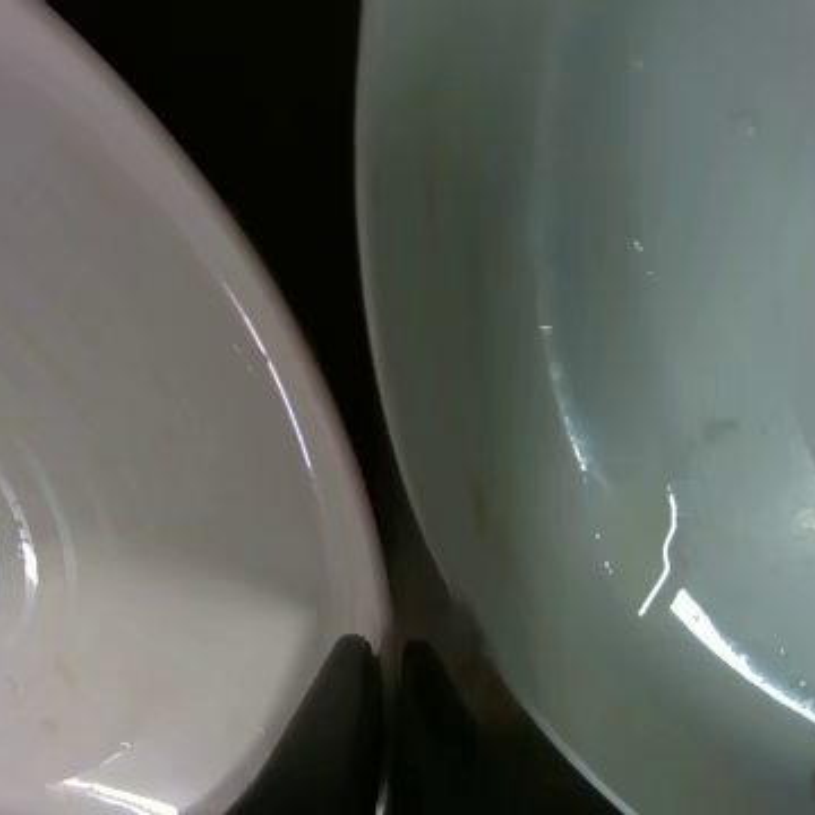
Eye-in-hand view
In the left-right direction, how far is the glossy white plate seen at (30, 499) from the fingers?
left by 55 millimeters

Gripper vs the glossy white plate seen at (30, 499) in the camera picture: move up or move down to point straight at it?
up

How far forward until the jaws are level with the glossy white plate seen at (30, 499)?
roughly 25 millimeters

